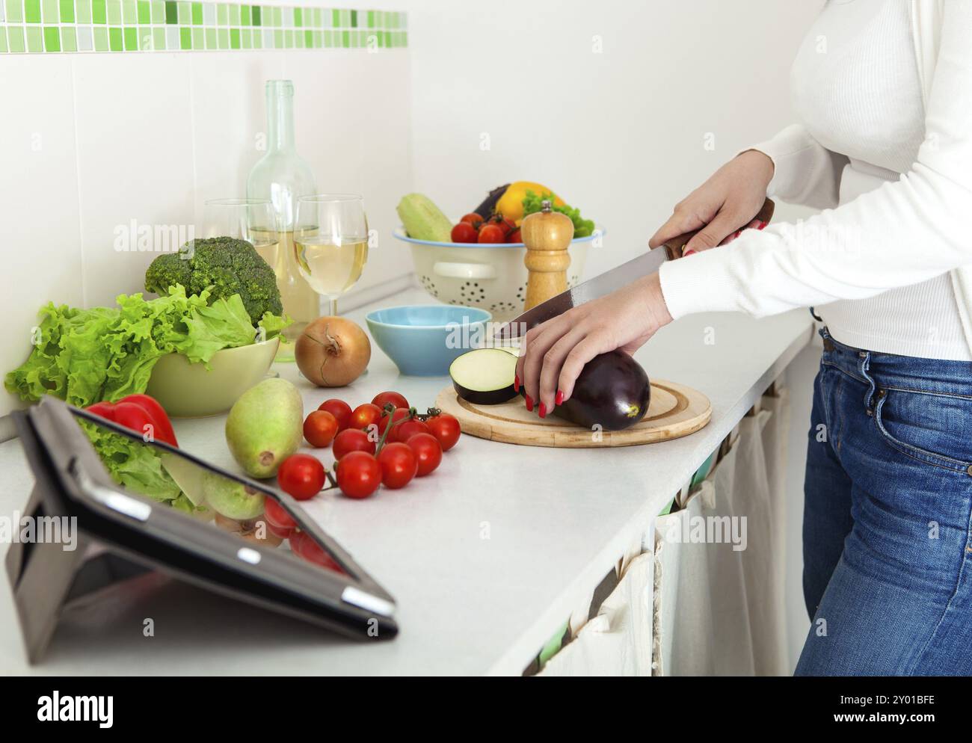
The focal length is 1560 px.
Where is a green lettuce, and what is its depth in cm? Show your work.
Pixel: (126, 343)
Endpoints: (6, 376), (285, 320)
Apparent size = sqrt((285 - 6)^2 + (376 - 320)^2) = 285 px
Real size ≈ 25.9 cm
Depth = focal length * real size / apparent size = 1560 * 25.9 / 285 = 141.8 cm
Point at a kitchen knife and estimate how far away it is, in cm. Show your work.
Pixel: (606, 282)
Endpoints: (493, 335), (773, 203)
Apparent size = sqrt((773 - 493)^2 + (335 - 203)^2) = 310 px
Real size ≈ 30.5 cm
Depth = focal length * real size / apparent size = 1560 * 30.5 / 310 = 153.5 cm
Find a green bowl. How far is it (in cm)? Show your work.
Pixel: (210, 382)
Endpoints: (146, 393), (276, 352)
Apparent size = sqrt((276 - 146)^2 + (393 - 352)^2) = 136 px
Real size ≈ 12.9 cm
Depth = focal length * real size / apparent size = 1560 * 12.9 / 136 = 148.0 cm
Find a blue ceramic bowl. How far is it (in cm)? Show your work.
Pixel: (427, 335)
Endpoints: (373, 338), (485, 331)
Apparent size = sqrt((485 - 373)^2 + (338 - 331)^2) = 112 px
Real size ≈ 11.9 cm
Depth = focal length * real size / apparent size = 1560 * 11.9 / 112 = 165.8 cm
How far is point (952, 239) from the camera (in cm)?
122.6
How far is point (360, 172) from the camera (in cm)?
206.7
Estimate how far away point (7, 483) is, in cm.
132.2
